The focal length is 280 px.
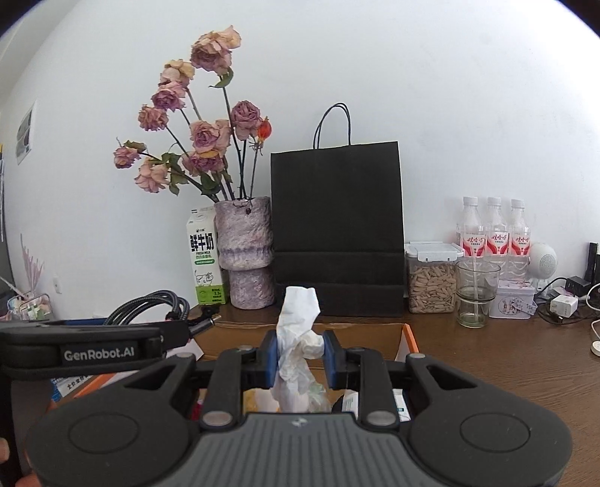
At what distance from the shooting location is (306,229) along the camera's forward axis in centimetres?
53.4

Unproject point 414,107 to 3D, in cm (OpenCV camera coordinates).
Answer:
(25.0, -35.9, 50.0)

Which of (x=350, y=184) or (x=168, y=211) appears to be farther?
(x=168, y=211)

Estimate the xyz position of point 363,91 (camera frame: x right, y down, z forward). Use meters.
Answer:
(0.140, -0.402, 0.520)

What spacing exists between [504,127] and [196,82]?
79.8 cm

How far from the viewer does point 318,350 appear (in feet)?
0.409

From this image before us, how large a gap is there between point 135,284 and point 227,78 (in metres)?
0.777

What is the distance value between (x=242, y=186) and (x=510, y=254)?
590 mm

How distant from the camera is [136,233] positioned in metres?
0.807

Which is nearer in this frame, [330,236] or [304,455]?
[304,455]

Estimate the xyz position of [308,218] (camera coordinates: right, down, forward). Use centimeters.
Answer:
(1.5, -10.1, 52.9)

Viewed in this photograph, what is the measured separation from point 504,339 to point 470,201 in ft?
0.943

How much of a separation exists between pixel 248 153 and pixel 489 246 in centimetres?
56.1

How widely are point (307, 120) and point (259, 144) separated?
23.3cm

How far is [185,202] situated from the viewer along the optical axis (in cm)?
72.2

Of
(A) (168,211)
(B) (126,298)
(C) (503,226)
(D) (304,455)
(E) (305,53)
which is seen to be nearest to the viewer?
(D) (304,455)

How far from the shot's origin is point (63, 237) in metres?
0.967

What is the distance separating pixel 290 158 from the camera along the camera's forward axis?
52.0cm

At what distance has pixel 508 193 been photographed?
0.484 meters

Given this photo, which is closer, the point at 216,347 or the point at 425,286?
the point at 216,347

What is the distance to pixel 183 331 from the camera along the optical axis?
169 mm

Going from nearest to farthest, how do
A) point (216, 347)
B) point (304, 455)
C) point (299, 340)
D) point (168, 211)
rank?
point (304, 455)
point (299, 340)
point (216, 347)
point (168, 211)

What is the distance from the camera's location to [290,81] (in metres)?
0.554
